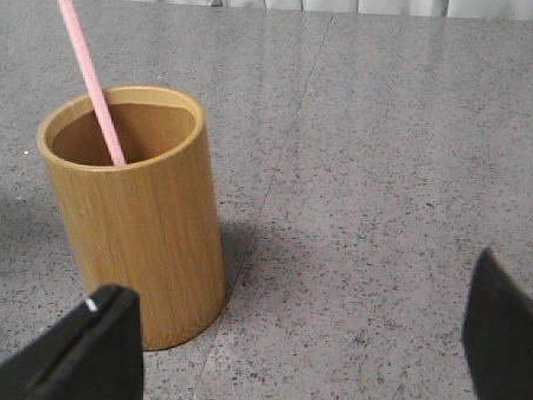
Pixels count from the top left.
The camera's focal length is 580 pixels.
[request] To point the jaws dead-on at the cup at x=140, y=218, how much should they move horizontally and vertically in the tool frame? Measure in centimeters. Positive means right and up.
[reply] -7.5, -5.4
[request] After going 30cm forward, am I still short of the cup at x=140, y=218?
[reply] No.
